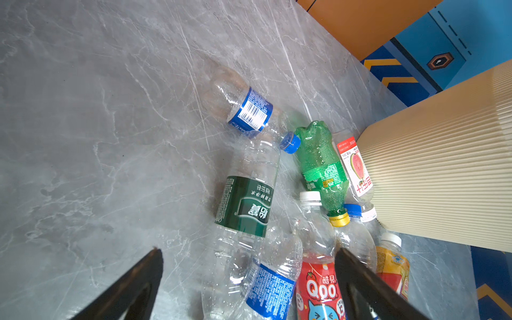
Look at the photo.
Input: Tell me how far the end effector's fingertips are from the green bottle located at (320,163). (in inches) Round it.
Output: It measures 9 in.
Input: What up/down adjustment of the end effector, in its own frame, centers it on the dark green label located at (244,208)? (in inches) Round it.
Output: It's 2 in down in the gripper's frame.
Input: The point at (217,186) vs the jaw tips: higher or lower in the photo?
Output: The point at (217,186) is higher in the photo.
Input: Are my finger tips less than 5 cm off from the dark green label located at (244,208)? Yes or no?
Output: No
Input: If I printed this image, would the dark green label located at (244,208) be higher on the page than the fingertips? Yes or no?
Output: Yes.
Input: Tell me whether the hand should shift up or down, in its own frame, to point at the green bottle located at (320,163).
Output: You'd move down.
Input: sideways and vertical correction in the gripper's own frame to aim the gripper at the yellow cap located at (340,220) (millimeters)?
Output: It's 145 mm right and 123 mm down in the gripper's frame.
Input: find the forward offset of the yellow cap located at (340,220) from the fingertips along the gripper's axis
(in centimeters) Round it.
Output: 15 cm ahead.
